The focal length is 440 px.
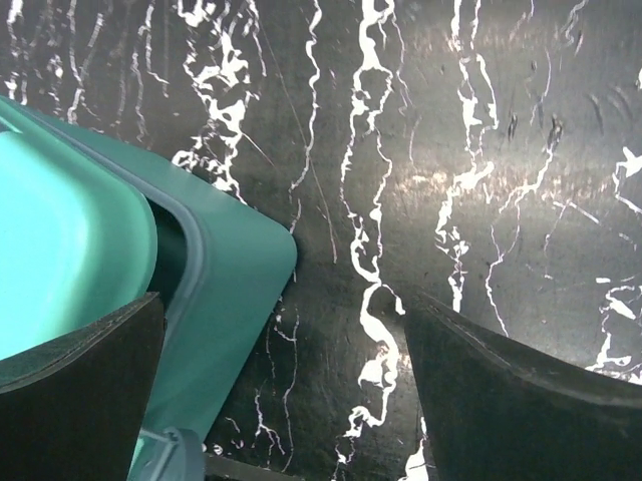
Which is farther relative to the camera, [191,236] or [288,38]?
[288,38]

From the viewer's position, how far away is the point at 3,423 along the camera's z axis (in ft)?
0.202

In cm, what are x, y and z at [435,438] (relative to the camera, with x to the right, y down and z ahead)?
(3.1, 5.4, 12.0)

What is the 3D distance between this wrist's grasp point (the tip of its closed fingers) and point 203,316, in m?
0.054

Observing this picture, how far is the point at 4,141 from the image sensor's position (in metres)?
0.140

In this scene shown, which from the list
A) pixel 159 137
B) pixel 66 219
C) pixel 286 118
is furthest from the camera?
pixel 159 137

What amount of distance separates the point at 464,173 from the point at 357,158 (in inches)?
2.53

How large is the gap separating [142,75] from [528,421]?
341mm

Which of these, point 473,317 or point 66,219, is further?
point 473,317

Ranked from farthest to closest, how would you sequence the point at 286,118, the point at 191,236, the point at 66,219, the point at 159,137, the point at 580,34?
the point at 159,137, the point at 286,118, the point at 580,34, the point at 191,236, the point at 66,219

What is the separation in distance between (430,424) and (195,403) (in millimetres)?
154

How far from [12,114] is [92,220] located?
7.6 cm

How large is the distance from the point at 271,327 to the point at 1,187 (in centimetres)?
18.7

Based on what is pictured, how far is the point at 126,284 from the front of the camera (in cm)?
13.3

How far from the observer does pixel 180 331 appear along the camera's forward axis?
17.1 cm

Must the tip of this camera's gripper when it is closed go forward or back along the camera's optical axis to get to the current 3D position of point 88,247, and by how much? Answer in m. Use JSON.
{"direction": "back", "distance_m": 0.026}

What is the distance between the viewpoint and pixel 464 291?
0.843ft

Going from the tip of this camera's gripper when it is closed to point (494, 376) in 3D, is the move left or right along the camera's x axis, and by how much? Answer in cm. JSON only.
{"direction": "right", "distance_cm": 4.7}

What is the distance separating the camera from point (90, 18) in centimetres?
34.1

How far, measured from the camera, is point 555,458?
68 millimetres

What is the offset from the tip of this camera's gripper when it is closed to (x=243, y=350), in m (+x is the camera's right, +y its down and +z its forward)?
(-0.036, 0.048, 0.120)

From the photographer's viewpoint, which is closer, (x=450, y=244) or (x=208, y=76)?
(x=450, y=244)

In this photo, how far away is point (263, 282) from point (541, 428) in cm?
18.4

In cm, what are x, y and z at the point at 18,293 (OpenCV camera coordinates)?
(-9.7, 1.7, 13.1)

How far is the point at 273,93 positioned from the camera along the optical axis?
0.293 meters

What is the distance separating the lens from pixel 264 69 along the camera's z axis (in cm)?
29.6

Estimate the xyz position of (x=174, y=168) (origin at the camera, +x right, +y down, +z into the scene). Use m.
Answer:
(-0.094, -0.046, 0.271)
